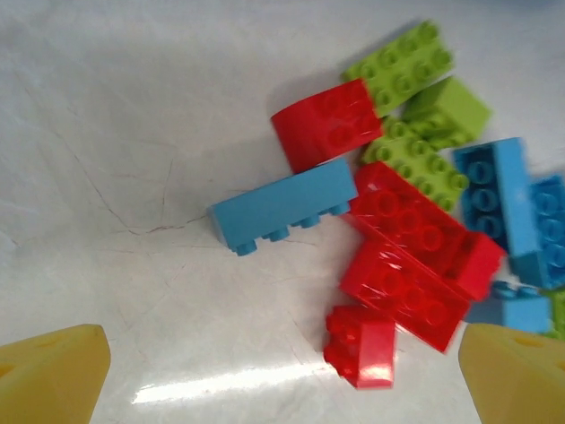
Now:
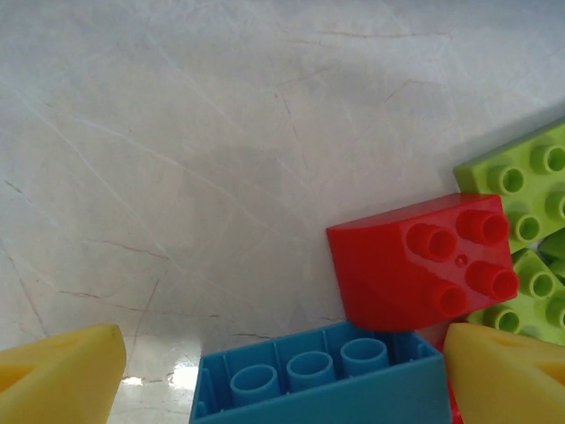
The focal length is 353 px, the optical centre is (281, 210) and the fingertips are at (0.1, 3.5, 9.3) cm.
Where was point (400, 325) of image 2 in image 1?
[320, 159]
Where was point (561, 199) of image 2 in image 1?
[399, 79]
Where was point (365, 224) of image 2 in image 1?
[291, 106]
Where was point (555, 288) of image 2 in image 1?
[407, 134]
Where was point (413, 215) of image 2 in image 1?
[316, 95]
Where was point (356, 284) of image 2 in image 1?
[293, 143]
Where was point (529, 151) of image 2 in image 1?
[377, 56]
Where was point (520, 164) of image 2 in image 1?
[373, 63]
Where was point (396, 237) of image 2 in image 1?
[309, 108]
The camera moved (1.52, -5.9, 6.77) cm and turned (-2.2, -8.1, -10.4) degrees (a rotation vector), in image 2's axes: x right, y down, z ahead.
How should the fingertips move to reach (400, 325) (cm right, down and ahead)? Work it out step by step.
Same point in image 1: (320, 159)
Lens distortion: small
Without the rotation = (320, 159) rotated by (2.2, 8.1, 10.4) degrees = (382, 156)
Shift in y = 156 - 325 = -169 px
Pixels from centre = 156 - 210 = -54 px
Depth = (focal length * move down - pixels from centre * move ahead) / shift = (353 * (-5.9) - (-54) * 6.77) / (-169) = (-2082.7 - (-365.58)) / (-169) = -1717.12 / (-169) = 10.2 cm
Right of the camera = (x - centre x) * depth / focal length = (400 - 281) * 10.2 / 353 = 3.4 cm
Down from the camera = (y - centre y) * depth / focal length = (325 - 210) * 10.2 / 353 = 3.3 cm
Offset = (right, down, depth) - fingertips = (3.4, 3.3, 10.2) - (0.1, 3.5, 9.3) = (3.3, -0.2, 0.9) cm
Would closing now pinch that exact spot? maybe
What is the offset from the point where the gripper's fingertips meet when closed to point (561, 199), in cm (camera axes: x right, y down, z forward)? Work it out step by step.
Same point in image 1: (399, 79)
Lens distortion: small
Without the rotation = (399, 79) rotated by (2.2, 8.1, 10.4) degrees = (485, 84)
Shift in y = 84 - 199 = -115 px
Pixels from centre = 84 - 210 = -126 px
Depth = (focal length * move down - pixels from centre * move ahead) / shift = (353 * (-5.9) - (-126) * 6.77) / (-115) = (-2082.7 - (-853.02)) / (-115) = -1229.68 / (-115) = 10.7 cm
Right of the camera = (x - centre x) * depth / focal length = (561 - 281) * 10.7 / 353 = 8.5 cm
Down from the camera = (y - centre y) * depth / focal length = (199 - 210) * 10.7 / 353 = -0.3 cm
Offset = (right, down, depth) - fingertips = (8.5, -0.3, 10.7) - (0.1, 3.5, 9.3) = (8.4, -3.8, 1.4) cm
Would closing now pinch that exact spot? no
